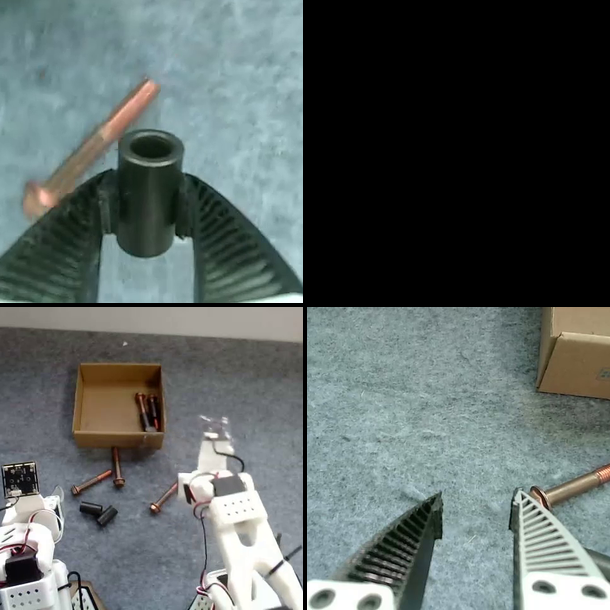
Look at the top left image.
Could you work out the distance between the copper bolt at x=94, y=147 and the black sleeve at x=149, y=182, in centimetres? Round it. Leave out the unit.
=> 7
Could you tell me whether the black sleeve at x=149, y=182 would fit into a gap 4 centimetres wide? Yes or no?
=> yes
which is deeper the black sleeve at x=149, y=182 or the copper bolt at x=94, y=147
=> copper bolt
